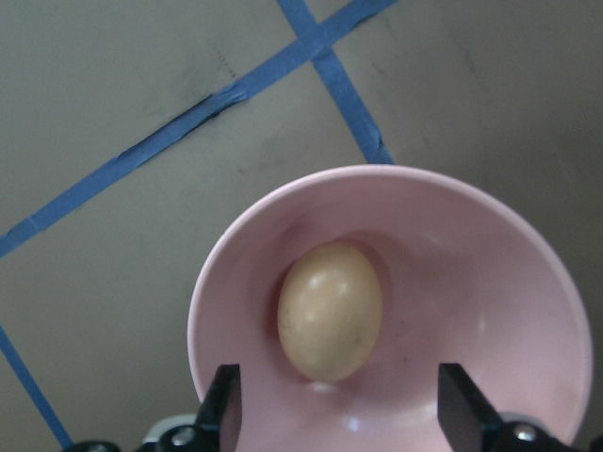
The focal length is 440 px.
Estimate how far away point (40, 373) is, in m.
0.25
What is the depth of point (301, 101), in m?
0.19
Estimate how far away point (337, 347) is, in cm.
17.0
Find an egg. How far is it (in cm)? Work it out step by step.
Pixel: (330, 301)
Edge pixels: (329, 243), (329, 381)
Apparent span = 381 − 243 = 138 px
Physical span ≈ 5.6 cm
Depth = focal length × physical span / apparent span = 440 × 5.6 / 138 = 17.9 cm
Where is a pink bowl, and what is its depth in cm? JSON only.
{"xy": [482, 297], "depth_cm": 17.2}
